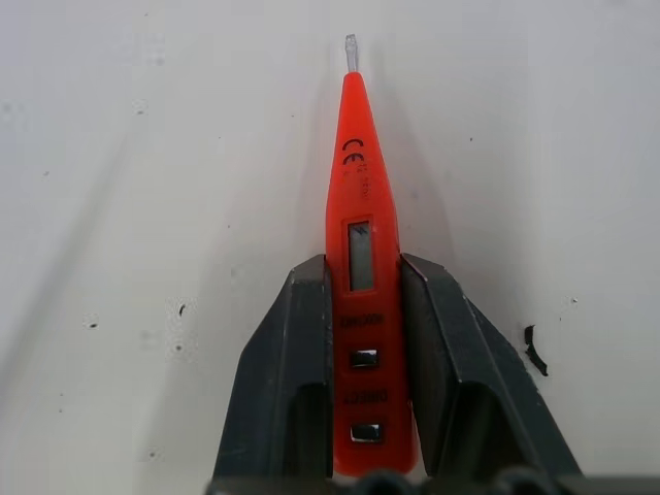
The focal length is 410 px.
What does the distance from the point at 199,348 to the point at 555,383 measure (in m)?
0.083

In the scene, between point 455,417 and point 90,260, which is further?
point 90,260

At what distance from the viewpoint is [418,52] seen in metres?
0.121

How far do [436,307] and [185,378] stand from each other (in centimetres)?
6.3

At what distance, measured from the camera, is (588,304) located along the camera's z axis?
9.5 centimetres

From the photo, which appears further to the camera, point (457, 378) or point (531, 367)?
point (531, 367)

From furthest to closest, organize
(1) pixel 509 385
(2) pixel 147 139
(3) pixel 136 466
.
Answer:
(2) pixel 147 139 > (3) pixel 136 466 > (1) pixel 509 385

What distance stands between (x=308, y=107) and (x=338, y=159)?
0.101ft

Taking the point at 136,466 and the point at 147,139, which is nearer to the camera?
the point at 136,466

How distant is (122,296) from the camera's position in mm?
105

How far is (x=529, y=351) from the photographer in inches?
3.67

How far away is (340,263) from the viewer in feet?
0.291

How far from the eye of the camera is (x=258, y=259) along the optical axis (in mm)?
105

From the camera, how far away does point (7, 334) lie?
103 millimetres

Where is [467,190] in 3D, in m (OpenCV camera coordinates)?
(0.036, -0.016, 0.107)

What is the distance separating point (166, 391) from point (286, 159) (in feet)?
0.220

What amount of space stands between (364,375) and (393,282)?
0.020 m

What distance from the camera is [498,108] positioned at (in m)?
0.113

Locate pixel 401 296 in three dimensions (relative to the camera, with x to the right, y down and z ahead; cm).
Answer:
(1.5, 1.0, 8.6)

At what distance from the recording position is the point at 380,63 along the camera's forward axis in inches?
4.75

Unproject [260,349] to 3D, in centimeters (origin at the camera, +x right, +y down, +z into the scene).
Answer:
(-1.2, 1.6, 6.7)

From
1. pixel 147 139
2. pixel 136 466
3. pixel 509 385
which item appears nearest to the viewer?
pixel 509 385

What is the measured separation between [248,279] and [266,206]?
21 mm
